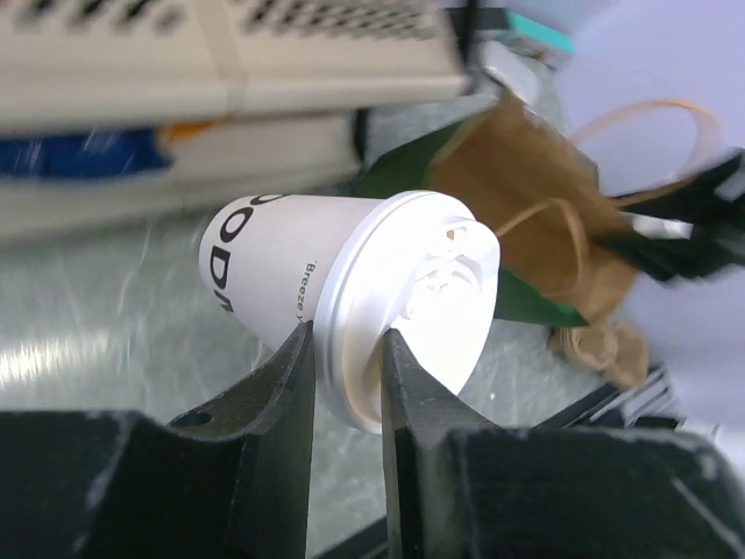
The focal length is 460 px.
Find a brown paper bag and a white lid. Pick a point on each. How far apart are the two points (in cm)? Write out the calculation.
Brown paper bag: at (526, 183), depth ≈ 41.9 cm
White lid: at (414, 270), depth ≈ 14.3 cm
Difference across the image ≈ 15.7 cm
Depth difference = 41.9 - 14.3 = 27.6 cm
Distance = √(difference across the image² + depth difference²) = √(15.7² + 27.6²) = 31.8 cm
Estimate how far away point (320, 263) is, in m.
0.148
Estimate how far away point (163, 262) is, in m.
0.477
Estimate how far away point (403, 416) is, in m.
0.079
